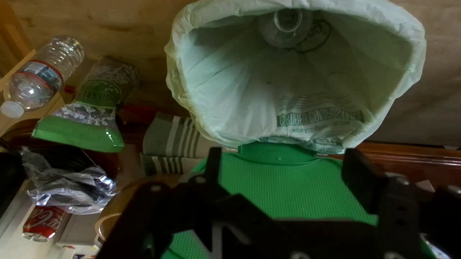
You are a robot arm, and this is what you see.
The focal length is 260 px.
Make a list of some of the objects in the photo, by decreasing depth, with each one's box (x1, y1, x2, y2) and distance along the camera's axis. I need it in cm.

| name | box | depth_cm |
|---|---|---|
| red soda can | [22, 206, 65, 242] | 57.7 |
| clear plastic bag | [22, 149, 116, 214] | 53.7 |
| green striped cloth | [141, 113, 220, 176] | 50.4 |
| green snack bag | [32, 57, 139, 153] | 44.8 |
| brown wooden bowl | [95, 175, 180, 241] | 44.6 |
| clear plastic bottle | [258, 9, 313, 49] | 44.3 |
| clear plastic bottle | [0, 36, 84, 118] | 42.5 |
| green plastic mat | [162, 142, 377, 259] | 34.8 |

